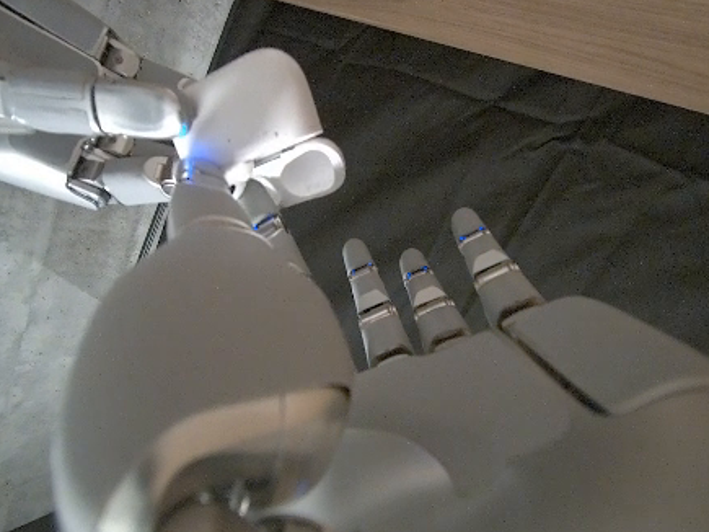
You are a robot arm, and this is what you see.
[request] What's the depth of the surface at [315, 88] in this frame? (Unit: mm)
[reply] 668
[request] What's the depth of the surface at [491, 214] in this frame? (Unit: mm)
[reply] 508
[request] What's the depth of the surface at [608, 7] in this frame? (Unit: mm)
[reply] 313
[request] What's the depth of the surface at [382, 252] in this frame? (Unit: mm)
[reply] 596
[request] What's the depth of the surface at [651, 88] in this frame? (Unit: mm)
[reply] 388
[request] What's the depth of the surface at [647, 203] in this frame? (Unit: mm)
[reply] 419
